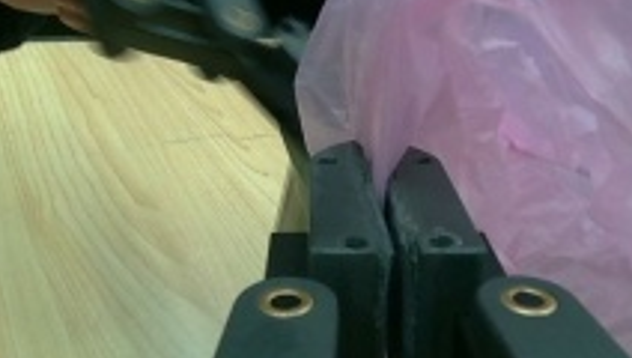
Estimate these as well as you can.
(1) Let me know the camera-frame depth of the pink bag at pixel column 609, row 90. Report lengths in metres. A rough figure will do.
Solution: It's 0.13 metres away.
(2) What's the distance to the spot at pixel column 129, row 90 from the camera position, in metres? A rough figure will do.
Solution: Roughly 0.53 metres.
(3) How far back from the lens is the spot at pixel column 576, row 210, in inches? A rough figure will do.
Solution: It's 6 inches away.
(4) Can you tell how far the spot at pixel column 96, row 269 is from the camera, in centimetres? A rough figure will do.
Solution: Looks like 38 centimetres.
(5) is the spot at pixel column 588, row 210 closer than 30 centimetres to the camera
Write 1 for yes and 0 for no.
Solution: 1
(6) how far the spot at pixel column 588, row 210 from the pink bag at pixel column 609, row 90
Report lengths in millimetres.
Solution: Estimated: 26 millimetres.
